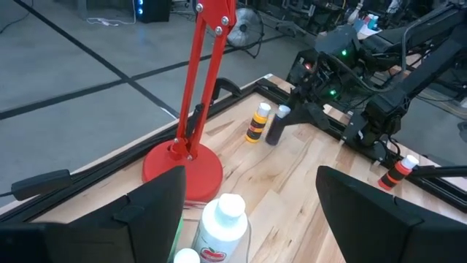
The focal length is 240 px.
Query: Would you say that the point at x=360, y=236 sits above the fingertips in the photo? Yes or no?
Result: No.
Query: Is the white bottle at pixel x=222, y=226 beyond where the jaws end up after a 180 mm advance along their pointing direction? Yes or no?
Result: No.
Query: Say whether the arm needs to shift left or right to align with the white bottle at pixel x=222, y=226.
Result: The white bottle at pixel x=222, y=226? left.
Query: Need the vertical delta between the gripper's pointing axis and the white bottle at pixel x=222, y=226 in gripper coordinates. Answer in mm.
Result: Should be 112 mm down.
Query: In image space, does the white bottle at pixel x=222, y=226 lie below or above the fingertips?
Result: In the photo, the white bottle at pixel x=222, y=226 is below the fingertips.
